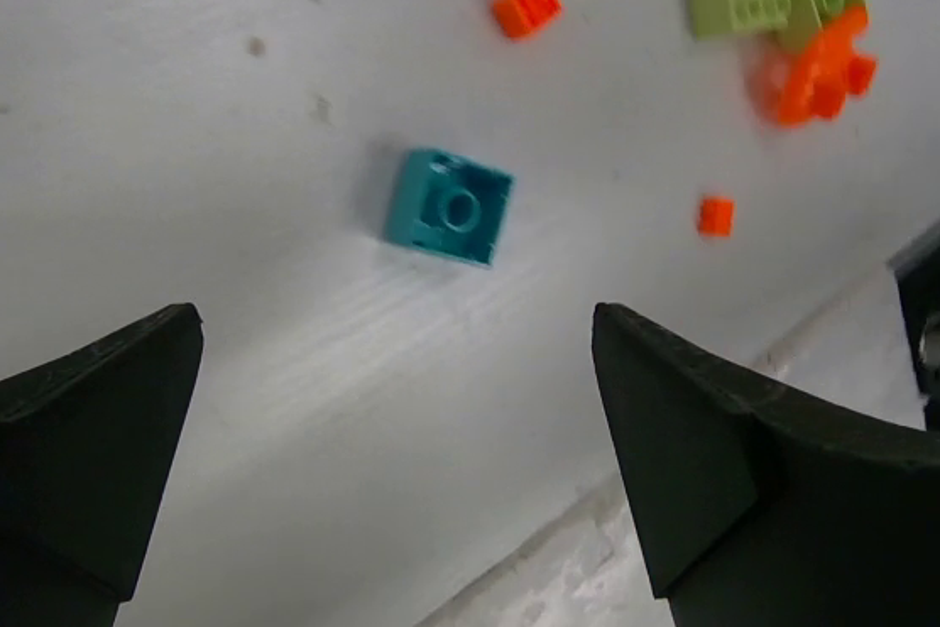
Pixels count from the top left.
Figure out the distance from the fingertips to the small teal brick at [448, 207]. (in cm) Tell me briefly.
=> My estimate: 7.1cm.
